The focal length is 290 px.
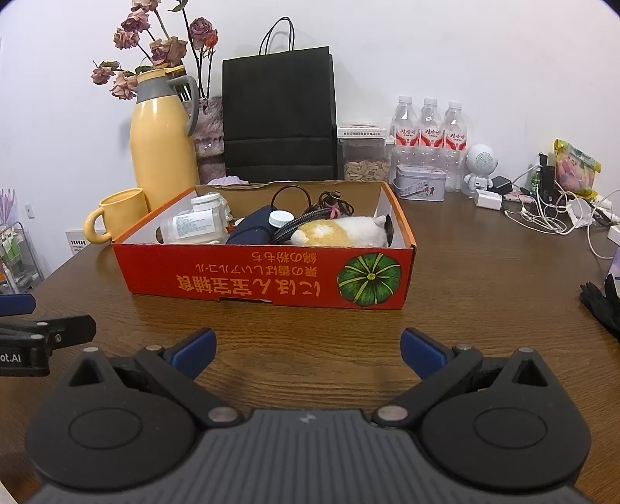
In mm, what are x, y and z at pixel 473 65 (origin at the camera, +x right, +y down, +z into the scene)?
(401, -470, 502)

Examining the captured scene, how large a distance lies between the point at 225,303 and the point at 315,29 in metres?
0.650

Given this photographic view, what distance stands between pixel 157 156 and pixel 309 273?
1.366 ft

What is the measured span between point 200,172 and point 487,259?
61.6cm

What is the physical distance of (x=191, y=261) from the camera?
0.266 meters

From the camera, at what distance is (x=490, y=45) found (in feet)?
1.511

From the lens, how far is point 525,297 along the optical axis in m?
0.269

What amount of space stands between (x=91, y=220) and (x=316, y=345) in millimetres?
443

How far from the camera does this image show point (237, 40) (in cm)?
56.6

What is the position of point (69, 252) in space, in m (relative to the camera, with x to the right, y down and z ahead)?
(-1.151, -0.029, 1.042)

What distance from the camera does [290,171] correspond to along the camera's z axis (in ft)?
2.000

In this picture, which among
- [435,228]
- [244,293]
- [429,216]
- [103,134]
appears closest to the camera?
[244,293]

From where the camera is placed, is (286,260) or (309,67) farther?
(309,67)

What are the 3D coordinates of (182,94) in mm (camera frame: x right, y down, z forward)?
(-268, -350, 501)

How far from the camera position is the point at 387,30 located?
50.5cm

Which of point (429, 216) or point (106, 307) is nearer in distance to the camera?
point (106, 307)

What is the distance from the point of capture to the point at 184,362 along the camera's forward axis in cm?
9.8

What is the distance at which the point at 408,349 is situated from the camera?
12.2cm

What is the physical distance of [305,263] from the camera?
251 millimetres

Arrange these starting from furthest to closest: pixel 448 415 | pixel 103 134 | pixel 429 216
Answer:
pixel 103 134
pixel 429 216
pixel 448 415

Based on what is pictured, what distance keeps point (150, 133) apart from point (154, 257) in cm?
32.8

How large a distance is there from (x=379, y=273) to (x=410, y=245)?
0.037m

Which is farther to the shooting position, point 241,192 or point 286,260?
point 241,192
